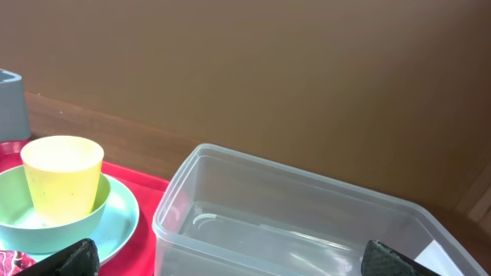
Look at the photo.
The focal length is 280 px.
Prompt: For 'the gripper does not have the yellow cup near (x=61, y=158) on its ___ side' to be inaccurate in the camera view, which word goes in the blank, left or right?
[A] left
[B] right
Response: A

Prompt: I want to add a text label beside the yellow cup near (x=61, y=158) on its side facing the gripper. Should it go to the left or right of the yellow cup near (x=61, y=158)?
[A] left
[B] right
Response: B

